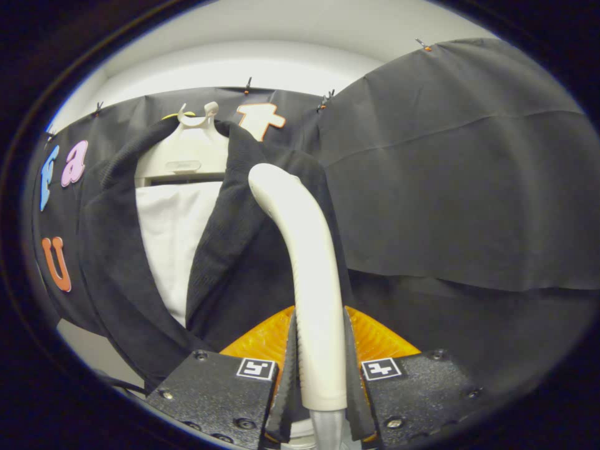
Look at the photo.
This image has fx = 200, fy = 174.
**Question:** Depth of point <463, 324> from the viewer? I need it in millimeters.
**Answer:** 264 mm

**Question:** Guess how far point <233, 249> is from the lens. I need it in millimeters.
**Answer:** 193 mm

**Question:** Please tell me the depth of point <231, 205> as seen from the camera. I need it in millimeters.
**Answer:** 196 mm

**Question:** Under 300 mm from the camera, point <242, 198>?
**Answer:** yes

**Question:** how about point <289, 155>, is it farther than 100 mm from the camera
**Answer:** yes

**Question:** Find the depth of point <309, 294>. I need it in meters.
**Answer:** 0.107 m

